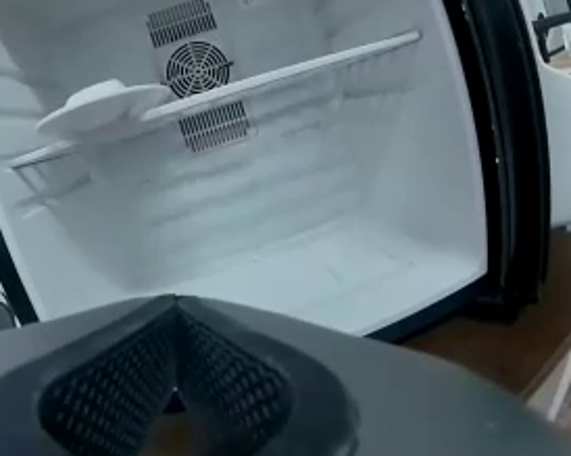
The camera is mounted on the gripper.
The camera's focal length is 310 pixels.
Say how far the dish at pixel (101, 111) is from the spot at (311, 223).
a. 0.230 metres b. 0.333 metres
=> b
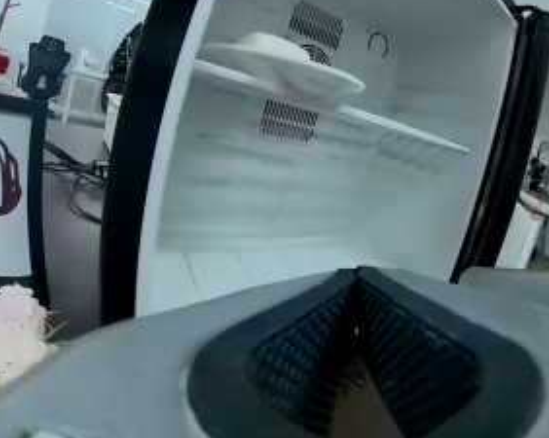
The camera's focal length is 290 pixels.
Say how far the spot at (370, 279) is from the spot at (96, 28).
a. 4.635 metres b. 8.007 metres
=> a
